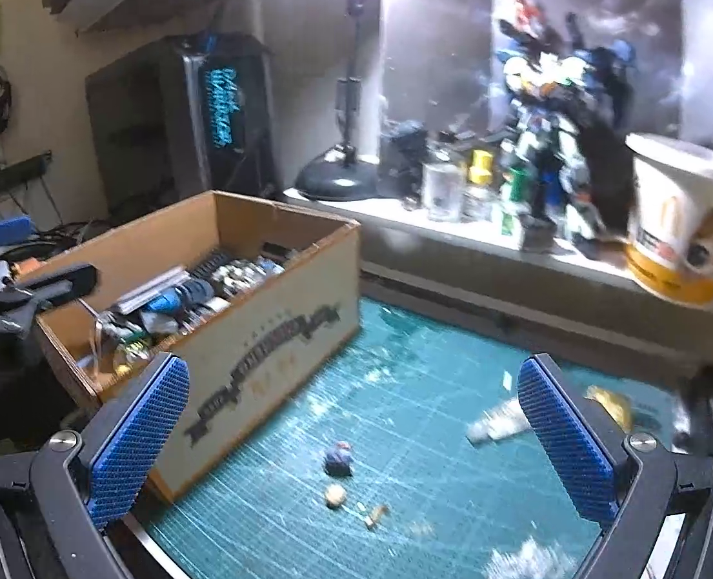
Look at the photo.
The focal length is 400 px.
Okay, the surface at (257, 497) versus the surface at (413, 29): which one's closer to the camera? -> surface at (257, 497)
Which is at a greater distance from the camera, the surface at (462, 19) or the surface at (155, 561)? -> surface at (462, 19)
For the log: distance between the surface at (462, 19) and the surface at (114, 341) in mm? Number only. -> 636
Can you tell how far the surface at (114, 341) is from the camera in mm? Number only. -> 433
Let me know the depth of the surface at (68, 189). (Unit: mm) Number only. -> 847
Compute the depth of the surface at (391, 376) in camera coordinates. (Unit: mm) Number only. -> 463
